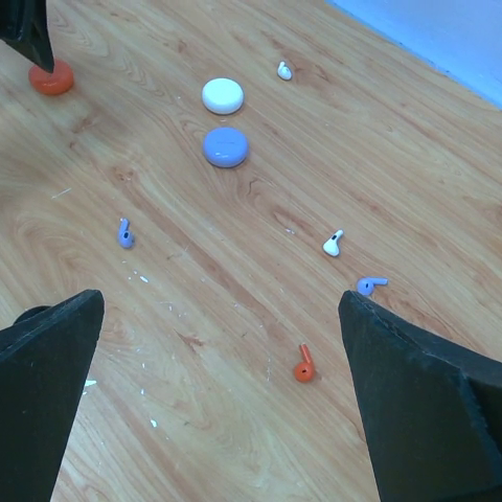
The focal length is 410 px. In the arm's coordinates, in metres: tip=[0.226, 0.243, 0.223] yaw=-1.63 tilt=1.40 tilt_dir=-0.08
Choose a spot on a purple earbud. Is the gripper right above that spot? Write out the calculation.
Purple earbud: pixel (126, 237)
Going straight down, the gripper lands at: (206, 403)
Gap right in the image ≈ -0.083 m
Gap up in the image ≈ 0.148 m
Image right, in the arm's axes = (cos(yaw), sin(yaw)) = (cos(-1.63), sin(-1.63)) = (-0.059, -0.998)
Image up, in the arm's axes = (-sin(yaw), cos(yaw)) = (0.998, -0.059)
Move = gap right · image right + gap up · image up = -0.083 · (-0.059, -0.998) + 0.148 · (0.998, -0.059) = (0.153, 0.074) m
New position = tip + move = (0.226, 0.243) + (0.153, 0.074) = (0.379, 0.317) m
Length of the move = √(0.153² + 0.074²) = 0.170 m
Lined up (within 0.02 m)? 0.170 ≥ 0.02, so no
